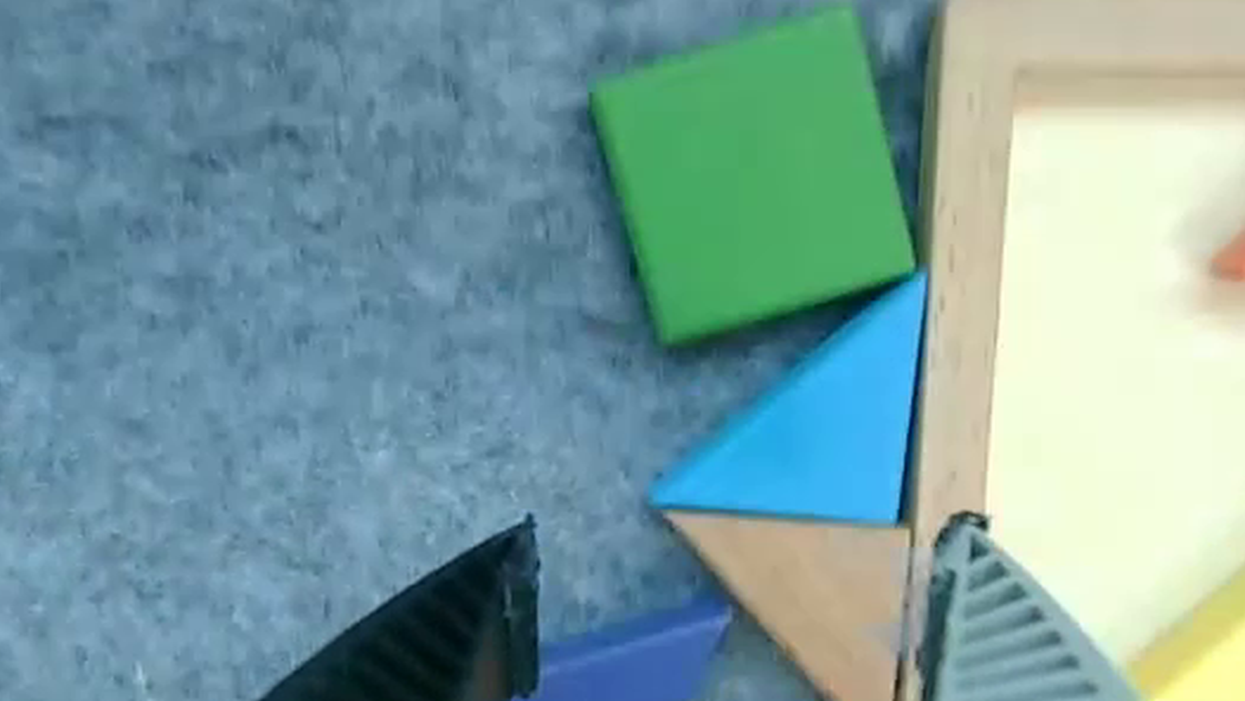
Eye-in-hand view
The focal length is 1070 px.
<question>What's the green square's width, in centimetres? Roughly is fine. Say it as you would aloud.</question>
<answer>three centimetres</answer>
